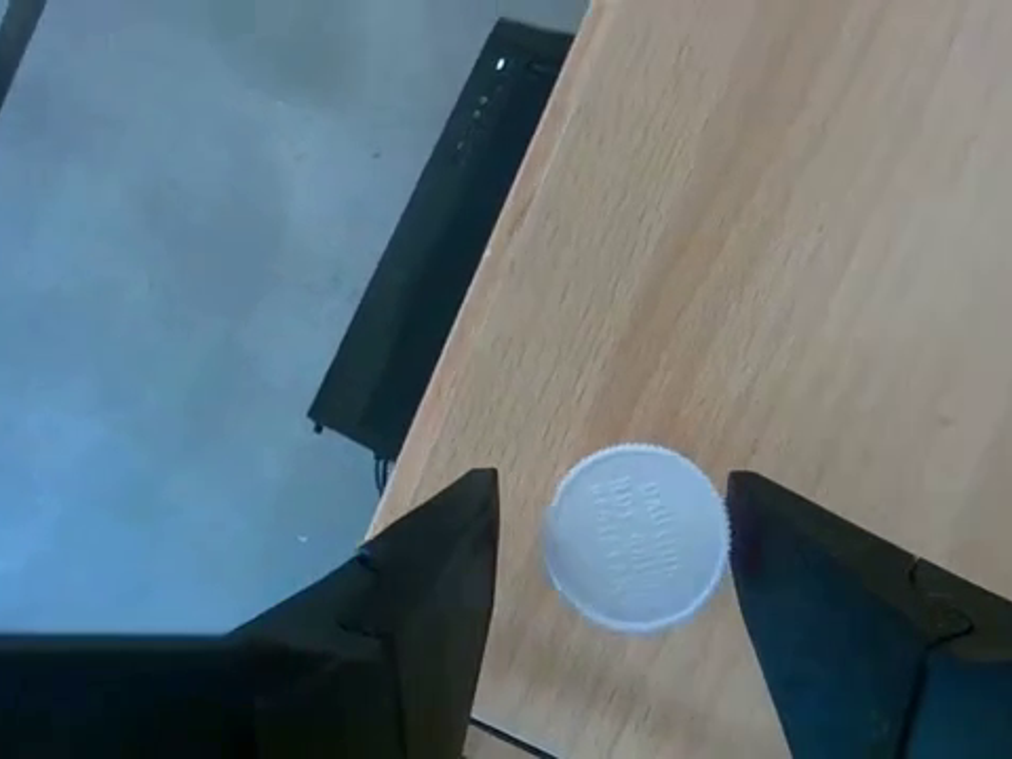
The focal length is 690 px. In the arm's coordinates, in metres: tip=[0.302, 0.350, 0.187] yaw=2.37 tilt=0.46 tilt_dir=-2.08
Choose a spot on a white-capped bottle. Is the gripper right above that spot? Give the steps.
White-capped bottle: at (637, 538)
Spot straight below the gripper: (626, 504)
Offset right in the image: about 0.003 m
Offset up in the image: about -0.001 m
Image right, in the arm's axes = (cos(yaw), sin(yaw)) = (cos(2.37), sin(2.37)) = (-0.717, 0.697)
Image up, in the arm's axes = (-sin(yaw), cos(yaw)) = (-0.697, -0.717)
Move = offset right * image right + offset up * image up = 0.003 * (-0.717, 0.697) + (-0.001) * (-0.697, -0.717) = (-0.001, 0.003) m
Target = tip + move = (0.302, 0.350) + (-0.001, 0.003) = (0.301, 0.353) m
Length of the move = sqrt((-0.001)^2 + 0.003^2) = 0.003 m
Lined up (within 0.02 m)? 0.003 < 0.02, so yes
